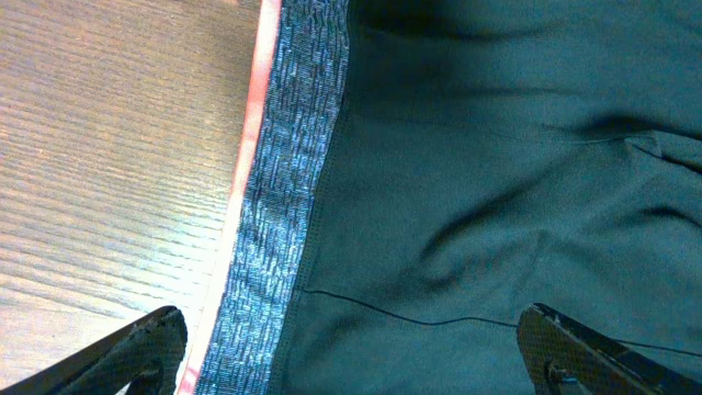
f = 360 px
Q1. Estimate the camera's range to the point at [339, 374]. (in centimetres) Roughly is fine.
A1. 21

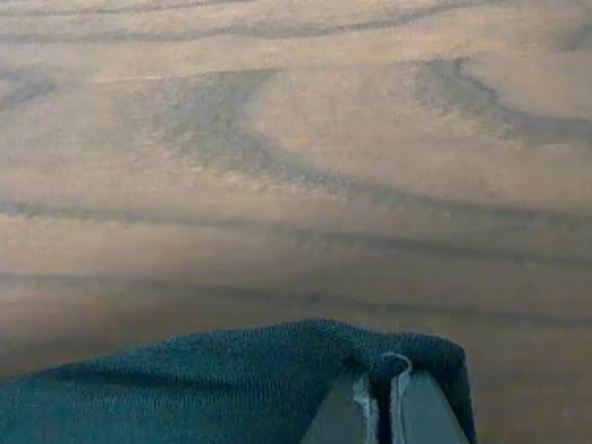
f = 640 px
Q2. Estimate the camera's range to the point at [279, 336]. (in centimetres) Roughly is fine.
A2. 16

